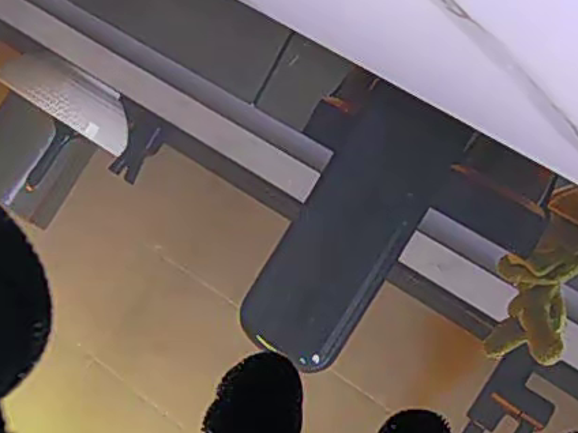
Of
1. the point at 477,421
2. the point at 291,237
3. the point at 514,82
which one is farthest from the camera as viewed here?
the point at 291,237

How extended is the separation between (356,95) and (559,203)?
0.587 ft

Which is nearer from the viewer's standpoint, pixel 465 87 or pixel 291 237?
pixel 465 87

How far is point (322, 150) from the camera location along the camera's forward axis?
59.7 cm

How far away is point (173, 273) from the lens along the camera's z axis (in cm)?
62.3

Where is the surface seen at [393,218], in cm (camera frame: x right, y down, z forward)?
(7.9, 0.2, 55.9)

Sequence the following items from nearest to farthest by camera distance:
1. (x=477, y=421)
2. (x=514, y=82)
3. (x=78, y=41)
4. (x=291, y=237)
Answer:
(x=514, y=82) → (x=477, y=421) → (x=291, y=237) → (x=78, y=41)

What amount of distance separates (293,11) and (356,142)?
0.104 meters

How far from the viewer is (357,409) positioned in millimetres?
539

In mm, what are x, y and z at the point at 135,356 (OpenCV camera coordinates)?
(-125, 116, 617)

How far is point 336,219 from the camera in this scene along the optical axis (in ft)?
1.897

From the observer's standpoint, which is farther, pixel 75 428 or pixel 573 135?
pixel 75 428

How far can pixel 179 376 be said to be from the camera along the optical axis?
60.0cm

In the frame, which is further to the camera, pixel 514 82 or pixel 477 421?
pixel 477 421

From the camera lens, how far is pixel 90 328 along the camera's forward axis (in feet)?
2.089

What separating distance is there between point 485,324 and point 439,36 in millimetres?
210

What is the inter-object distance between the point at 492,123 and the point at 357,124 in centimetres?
12.5

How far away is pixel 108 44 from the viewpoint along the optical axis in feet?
2.293

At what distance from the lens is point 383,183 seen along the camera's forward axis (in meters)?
0.568

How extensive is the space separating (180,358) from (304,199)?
163 millimetres

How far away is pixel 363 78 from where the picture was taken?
0.589 metres

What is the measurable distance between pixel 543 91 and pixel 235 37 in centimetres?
32.3

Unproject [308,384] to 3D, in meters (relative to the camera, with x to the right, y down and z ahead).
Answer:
(0.016, 0.128, 0.558)
